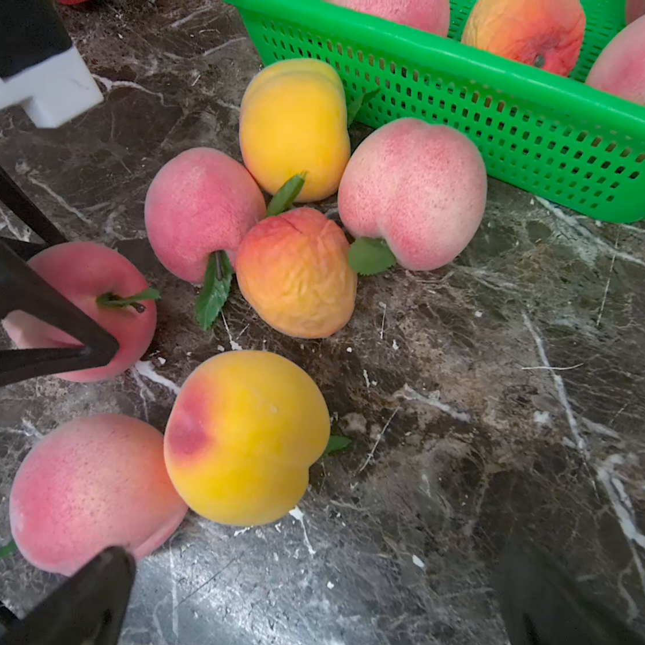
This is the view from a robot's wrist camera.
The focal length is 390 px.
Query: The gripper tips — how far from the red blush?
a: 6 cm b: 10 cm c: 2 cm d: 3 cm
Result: b
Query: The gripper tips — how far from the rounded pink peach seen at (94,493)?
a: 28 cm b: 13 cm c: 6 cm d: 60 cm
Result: b
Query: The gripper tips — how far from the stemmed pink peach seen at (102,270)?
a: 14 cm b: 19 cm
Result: b
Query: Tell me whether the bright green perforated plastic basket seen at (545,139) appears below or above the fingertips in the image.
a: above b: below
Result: a
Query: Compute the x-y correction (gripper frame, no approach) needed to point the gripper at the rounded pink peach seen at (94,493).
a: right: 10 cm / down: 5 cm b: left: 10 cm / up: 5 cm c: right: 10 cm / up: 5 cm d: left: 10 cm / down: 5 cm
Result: d
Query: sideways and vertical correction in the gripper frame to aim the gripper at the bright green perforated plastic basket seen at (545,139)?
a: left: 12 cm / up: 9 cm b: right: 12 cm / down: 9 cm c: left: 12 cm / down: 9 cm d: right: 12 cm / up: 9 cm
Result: d
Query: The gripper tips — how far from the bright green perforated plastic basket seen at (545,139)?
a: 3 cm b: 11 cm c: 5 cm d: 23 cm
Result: d
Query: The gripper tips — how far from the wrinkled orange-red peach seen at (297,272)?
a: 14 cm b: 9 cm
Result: a
